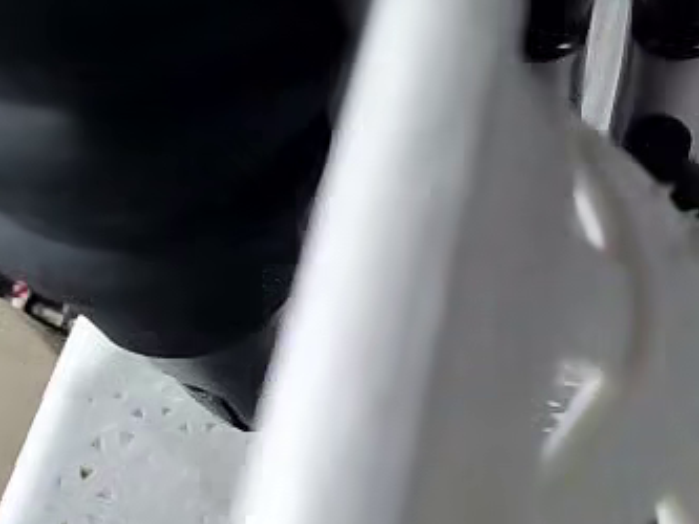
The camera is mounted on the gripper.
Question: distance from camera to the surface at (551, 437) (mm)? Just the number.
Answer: 49

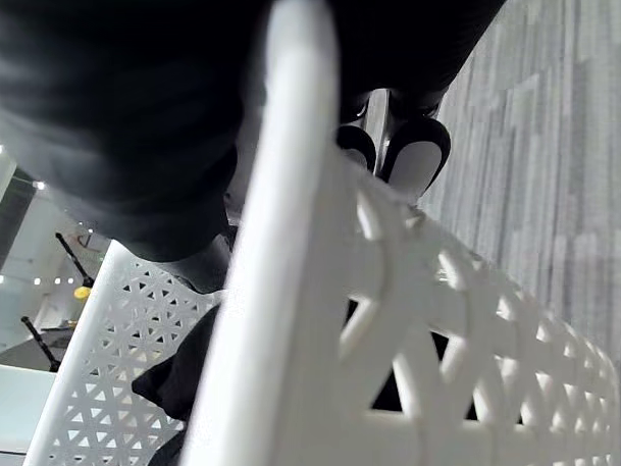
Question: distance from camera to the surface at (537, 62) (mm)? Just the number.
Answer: 841

